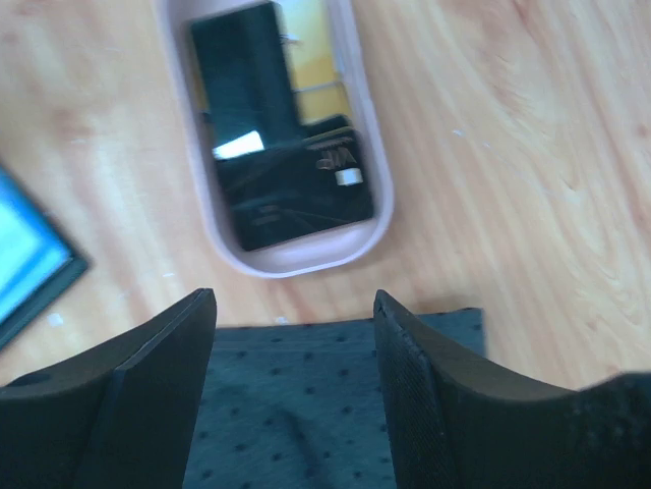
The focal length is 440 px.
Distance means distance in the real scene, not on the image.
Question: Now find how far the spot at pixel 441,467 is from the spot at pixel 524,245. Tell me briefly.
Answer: ~9.3 inches

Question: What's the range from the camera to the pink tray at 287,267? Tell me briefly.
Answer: I'd estimate 10.6 inches.

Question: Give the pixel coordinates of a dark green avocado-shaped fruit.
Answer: I can't find the dark green avocado-shaped fruit in this picture.

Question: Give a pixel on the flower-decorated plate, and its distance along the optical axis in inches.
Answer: I can't see the flower-decorated plate here.

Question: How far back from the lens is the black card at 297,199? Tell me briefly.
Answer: That's 10.3 inches.

